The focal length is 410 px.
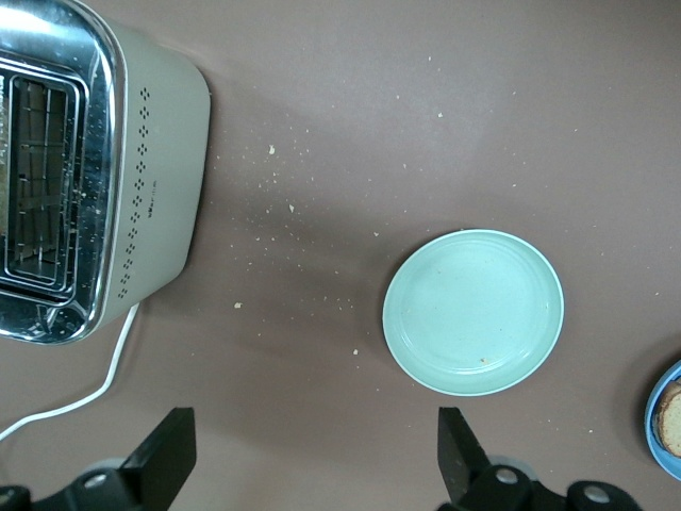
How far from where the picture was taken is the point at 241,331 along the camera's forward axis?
0.500 meters

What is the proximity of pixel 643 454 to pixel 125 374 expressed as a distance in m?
0.665

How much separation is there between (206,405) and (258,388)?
2.90 inches

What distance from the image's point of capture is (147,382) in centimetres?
52.5

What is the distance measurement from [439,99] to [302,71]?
144 mm

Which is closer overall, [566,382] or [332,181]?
[332,181]

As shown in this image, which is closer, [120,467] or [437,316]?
[120,467]

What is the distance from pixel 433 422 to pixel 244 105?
1.430 ft

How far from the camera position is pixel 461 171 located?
440 millimetres

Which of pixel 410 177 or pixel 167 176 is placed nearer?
pixel 167 176

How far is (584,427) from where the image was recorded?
0.510 meters

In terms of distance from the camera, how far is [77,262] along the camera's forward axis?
0.961ft

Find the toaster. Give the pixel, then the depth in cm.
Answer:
(117, 213), 29.4 cm

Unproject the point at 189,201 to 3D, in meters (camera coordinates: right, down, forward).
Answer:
(-0.159, -0.060, 0.424)

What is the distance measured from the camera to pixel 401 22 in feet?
1.335

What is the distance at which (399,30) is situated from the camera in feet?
1.341

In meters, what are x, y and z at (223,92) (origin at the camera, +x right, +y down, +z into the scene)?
(-0.126, -0.177, 0.431)

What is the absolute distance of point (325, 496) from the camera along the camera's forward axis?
55.6 centimetres
